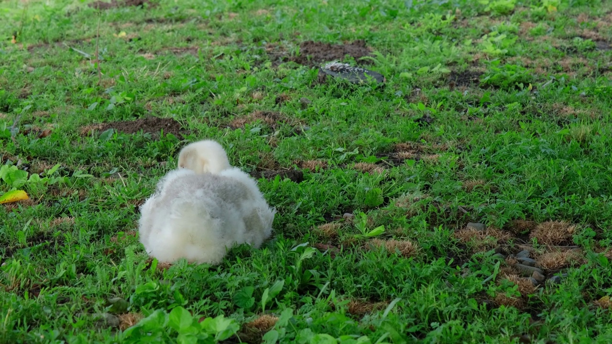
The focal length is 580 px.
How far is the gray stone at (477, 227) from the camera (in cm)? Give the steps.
Endpoints: (466, 225), (486, 227)
True size ≈ 14.6 cm
Apparent size = sqrt((486 - 466)^2 + (227 - 225)^2) = 20 px
Depth = focal length * true size / apparent size = 580 * 14.6 / 20 = 423.4 cm
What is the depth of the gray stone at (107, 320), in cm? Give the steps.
Endpoints: (92, 314), (118, 326)
True size ≈ 16.2 cm
Apparent size = sqrt((118 - 92)^2 + (326 - 314)^2) = 29 px
Depth = focal length * true size / apparent size = 580 * 16.2 / 29 = 324.0 cm
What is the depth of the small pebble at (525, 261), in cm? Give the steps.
Endpoints: (516, 259), (535, 263)
True size ≈ 12.9 cm
Apparent size = sqrt((535 - 516)^2 + (263 - 259)^2) = 19 px
Depth = focal length * true size / apparent size = 580 * 12.9 / 19 = 393.8 cm
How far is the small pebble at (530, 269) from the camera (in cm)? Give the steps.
Endpoints: (515, 265), (543, 272)
True size ≈ 19.0 cm
Apparent size = sqrt((543 - 515)^2 + (272 - 265)^2) = 29 px
Depth = focal length * true size / apparent size = 580 * 19.0 / 29 = 380.0 cm
